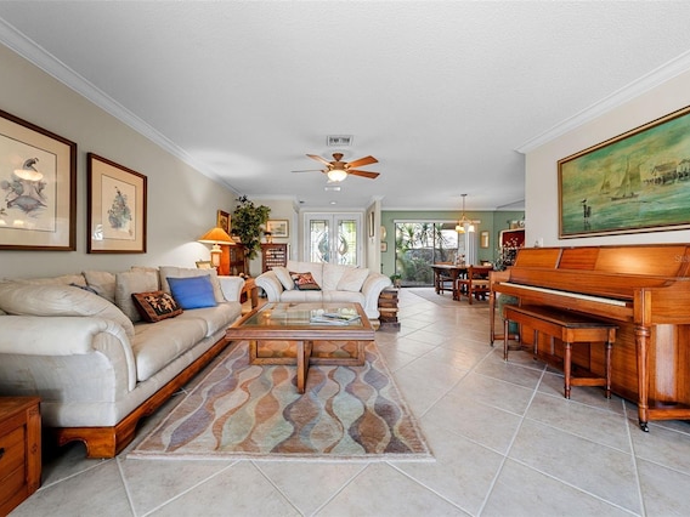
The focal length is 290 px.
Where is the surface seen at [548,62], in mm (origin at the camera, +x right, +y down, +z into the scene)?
(1450, -1411, 2183)

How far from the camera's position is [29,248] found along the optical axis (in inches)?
74.7

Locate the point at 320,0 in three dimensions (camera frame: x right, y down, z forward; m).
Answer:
(-0.14, -1.39, 1.56)

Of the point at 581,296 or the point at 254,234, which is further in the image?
the point at 254,234

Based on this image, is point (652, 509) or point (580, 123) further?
point (580, 123)

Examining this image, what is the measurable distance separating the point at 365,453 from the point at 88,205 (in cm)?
288

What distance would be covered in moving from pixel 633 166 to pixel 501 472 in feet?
8.78

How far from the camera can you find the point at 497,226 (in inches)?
362

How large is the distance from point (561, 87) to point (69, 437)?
4072 millimetres

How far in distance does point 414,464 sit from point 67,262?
2869 mm

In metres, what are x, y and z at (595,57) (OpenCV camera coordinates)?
(1.74, -1.41, 2.15)

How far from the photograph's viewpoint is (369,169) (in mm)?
4882

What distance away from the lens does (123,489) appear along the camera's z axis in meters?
1.22

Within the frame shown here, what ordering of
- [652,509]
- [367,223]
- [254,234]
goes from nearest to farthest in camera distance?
[652,509], [254,234], [367,223]

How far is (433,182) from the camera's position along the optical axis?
19.2 ft

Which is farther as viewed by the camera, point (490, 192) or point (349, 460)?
point (490, 192)

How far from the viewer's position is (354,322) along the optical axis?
2311 millimetres

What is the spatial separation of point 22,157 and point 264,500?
8.37 feet

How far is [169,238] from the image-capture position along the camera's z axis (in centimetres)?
370

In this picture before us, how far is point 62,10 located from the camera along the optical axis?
5.13 ft

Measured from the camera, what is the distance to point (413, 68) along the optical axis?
2180mm

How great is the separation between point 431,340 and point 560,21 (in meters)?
2.98

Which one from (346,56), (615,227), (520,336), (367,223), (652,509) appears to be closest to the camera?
(652,509)
